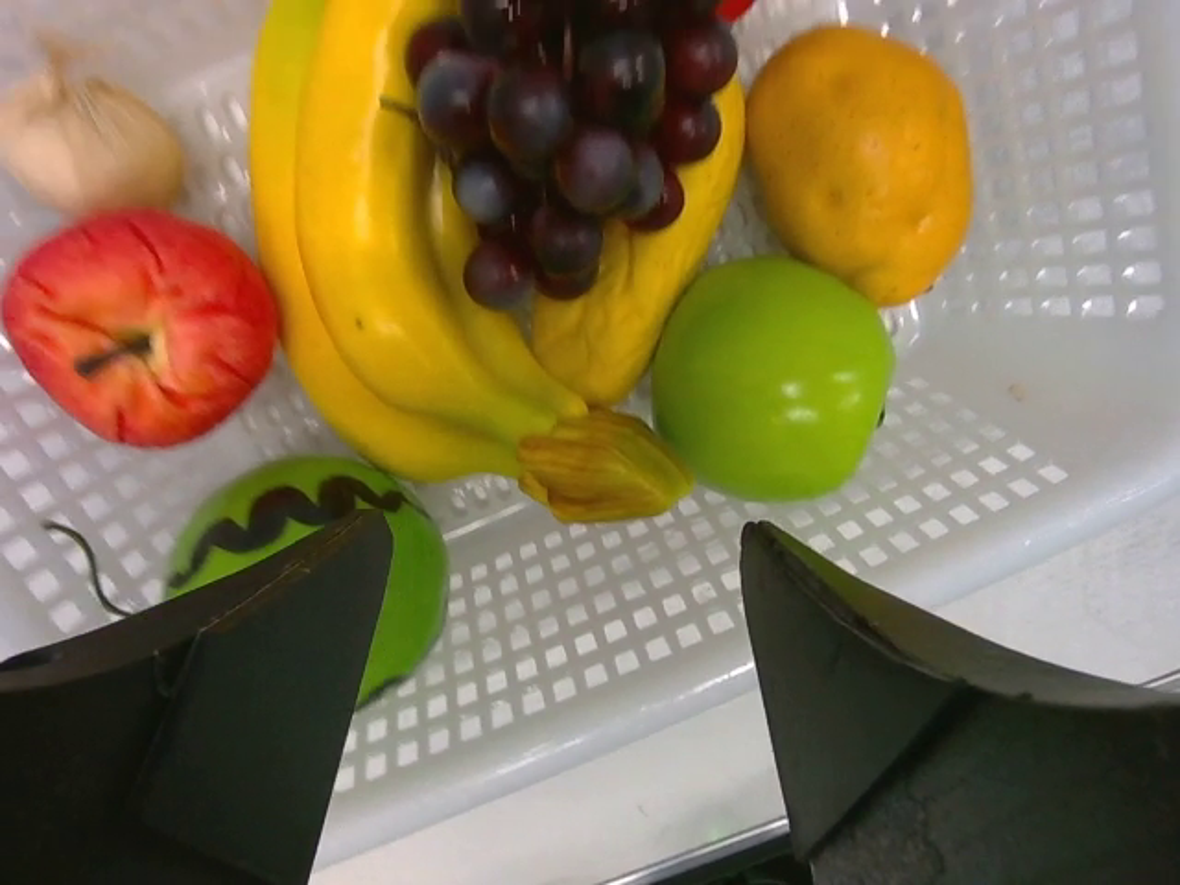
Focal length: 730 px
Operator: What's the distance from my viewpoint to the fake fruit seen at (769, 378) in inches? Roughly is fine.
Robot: About 8 in
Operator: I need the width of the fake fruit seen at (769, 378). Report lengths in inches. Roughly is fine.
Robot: About 3 in
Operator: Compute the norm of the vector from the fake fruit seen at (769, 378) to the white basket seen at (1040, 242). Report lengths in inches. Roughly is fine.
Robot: About 4 in
